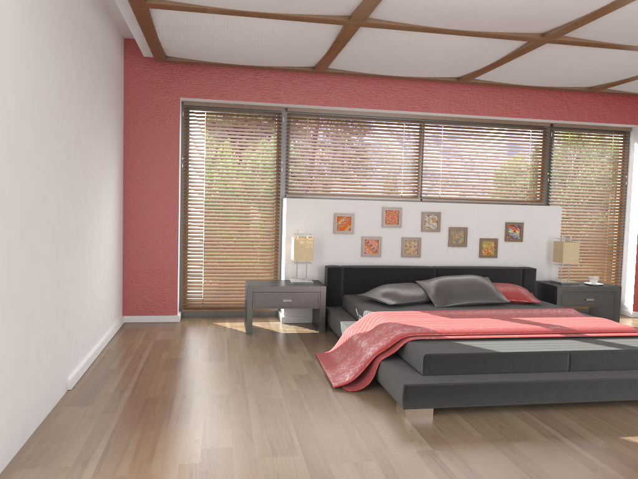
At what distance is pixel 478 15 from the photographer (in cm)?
338

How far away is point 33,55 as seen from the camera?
8.52 feet

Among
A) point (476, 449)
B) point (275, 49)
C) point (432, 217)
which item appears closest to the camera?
point (476, 449)

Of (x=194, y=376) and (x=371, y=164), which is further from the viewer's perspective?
(x=371, y=164)

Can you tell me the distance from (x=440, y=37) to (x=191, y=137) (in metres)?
2.57

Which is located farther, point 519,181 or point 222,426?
point 519,181

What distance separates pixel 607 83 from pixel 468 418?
12.7 feet

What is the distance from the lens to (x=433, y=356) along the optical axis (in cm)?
317

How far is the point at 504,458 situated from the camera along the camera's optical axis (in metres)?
2.55

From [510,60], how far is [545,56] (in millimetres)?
273

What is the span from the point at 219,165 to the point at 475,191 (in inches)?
106

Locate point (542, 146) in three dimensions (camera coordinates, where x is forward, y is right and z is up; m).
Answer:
(5.98, 2.42, 1.01)

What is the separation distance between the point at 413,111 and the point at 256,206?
183cm

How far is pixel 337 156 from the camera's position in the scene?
18.3 feet

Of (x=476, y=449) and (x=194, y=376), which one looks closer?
(x=476, y=449)

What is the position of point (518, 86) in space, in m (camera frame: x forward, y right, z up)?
(5.43, 1.96, 1.50)

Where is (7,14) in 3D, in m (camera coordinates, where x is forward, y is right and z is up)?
(2.28, -1.28, 0.93)

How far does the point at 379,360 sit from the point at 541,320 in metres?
1.36

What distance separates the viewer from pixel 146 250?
516 cm

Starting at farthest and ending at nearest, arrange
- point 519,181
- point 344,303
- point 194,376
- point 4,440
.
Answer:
1. point 519,181
2. point 344,303
3. point 194,376
4. point 4,440

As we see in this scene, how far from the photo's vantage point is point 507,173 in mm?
5936

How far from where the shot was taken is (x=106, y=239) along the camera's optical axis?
4356 millimetres

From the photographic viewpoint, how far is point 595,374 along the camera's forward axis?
3.27m
